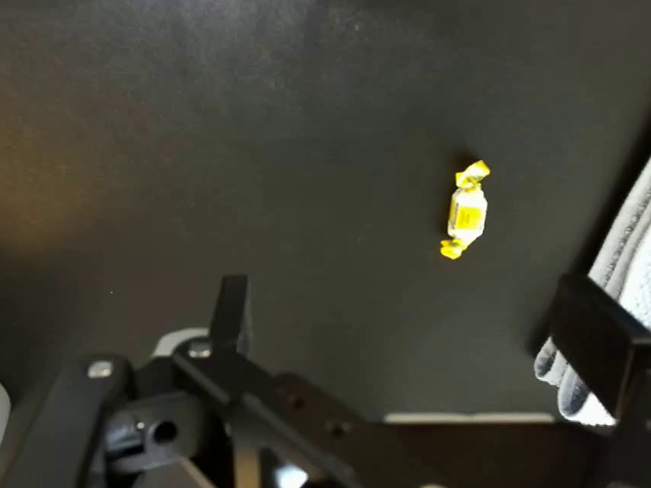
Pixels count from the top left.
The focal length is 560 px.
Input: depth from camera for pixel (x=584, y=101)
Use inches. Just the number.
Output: 10.3
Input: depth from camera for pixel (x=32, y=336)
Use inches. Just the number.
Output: 13.4
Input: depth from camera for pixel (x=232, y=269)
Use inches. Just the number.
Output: 12.3
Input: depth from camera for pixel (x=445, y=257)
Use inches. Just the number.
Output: 12.1
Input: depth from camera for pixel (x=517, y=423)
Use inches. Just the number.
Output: 3.9
